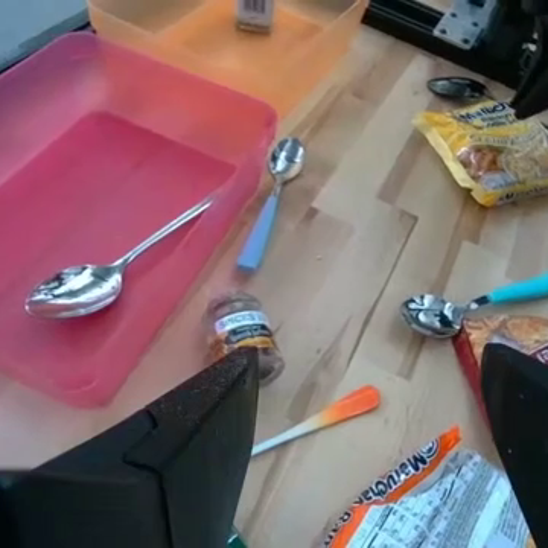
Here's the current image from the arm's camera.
> In this image, how far are the gripper's fingertips from the yellow chicken noodle packet, in metres? Roughly is fine.
About 0.40 metres
